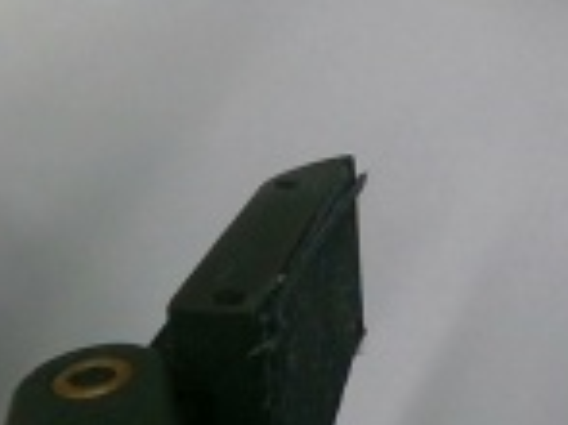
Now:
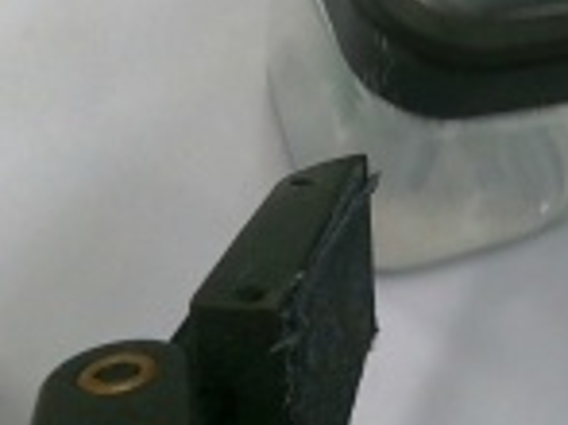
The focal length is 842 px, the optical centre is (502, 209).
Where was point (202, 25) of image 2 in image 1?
out of view
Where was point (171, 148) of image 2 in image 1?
[151, 6]
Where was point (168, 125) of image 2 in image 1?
out of view
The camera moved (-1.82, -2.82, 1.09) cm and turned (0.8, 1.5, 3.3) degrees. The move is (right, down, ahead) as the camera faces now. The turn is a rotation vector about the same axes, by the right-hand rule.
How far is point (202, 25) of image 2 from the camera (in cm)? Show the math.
Same point in image 1: out of view, so can't triangulate
Estimated depth ≈ 21.2 cm
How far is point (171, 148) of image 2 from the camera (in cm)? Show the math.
Same point in image 1: (151, 6)
Lens distortion: small
With the camera's turn undone = (151, 6) rotated by (-0.8, -1.5, -3.3) degrees = (115, 37)
Shift in y = 37 − 148 = -111 px
Pixels from centre = 37 − 209 = -172 px
Depth = (focal length × move down − pixels from centre × move ahead) / shift = (842 × (-2.82) − (-172) × 1.09) / (-111) = (-2374.44 − (-187.48)) / (-111) = -2186.96 / (-111) = 19.7 cm
